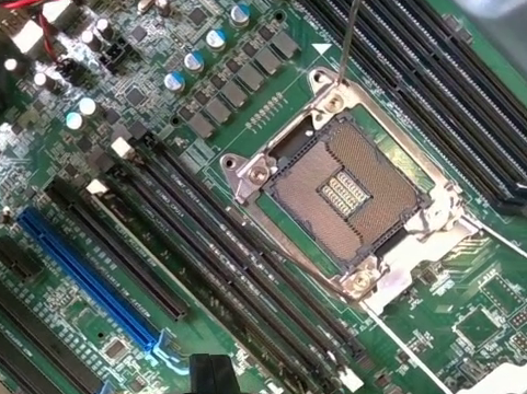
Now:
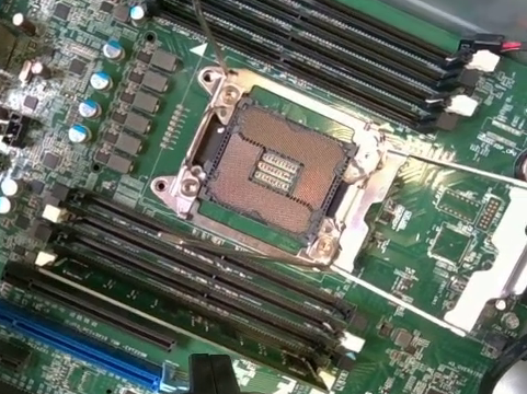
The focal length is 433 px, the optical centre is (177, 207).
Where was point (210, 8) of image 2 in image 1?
[350, 11]
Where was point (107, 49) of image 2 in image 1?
[236, 11]
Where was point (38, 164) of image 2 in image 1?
[122, 95]
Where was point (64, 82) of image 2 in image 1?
[178, 26]
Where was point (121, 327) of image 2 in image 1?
[138, 280]
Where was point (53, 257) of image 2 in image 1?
[104, 189]
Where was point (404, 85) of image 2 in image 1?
[502, 161]
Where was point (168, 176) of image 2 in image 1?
[240, 156]
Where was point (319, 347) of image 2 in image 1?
[315, 372]
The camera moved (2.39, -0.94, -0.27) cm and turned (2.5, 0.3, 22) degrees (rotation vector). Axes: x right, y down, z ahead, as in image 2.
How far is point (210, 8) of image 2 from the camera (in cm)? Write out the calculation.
Same point in image 1: (350, 11)
Lens distortion: small
With the camera's turn undone = (350, 11) rotated by (-2.5, -0.3, -22) degrees = (263, -15)
Disparity in x = 263 - 210 = 53 px
Pixels from centre = 263 - 177 = 86 px
Depth = (focal length × move right - pixels from centre × move ahead) / disparity = (433 × 2.39 - 86 × (-0.27)) / 53 = (1034.87 - (-23.22)) / 53 = 1058.09 / 53 = 20.0 cm
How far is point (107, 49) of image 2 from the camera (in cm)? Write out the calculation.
Same point in image 1: (236, 11)
Lens distortion: small
With the camera's turn undone = (236, 11) rotated by (-2.5, -0.3, -22) degrees = (160, 26)
Disparity in x = 160 - 107 = 53 px
Pixels from centre = 160 - 177 = -17 px
Depth = (focal length × move right - pixels from centre × move ahead) / disparity = (433 × 2.39 - (-17) × (-0.27)) / 53 = (1034.87 - 4.59) / 53 = 1030.28 / 53 = 19.4 cm
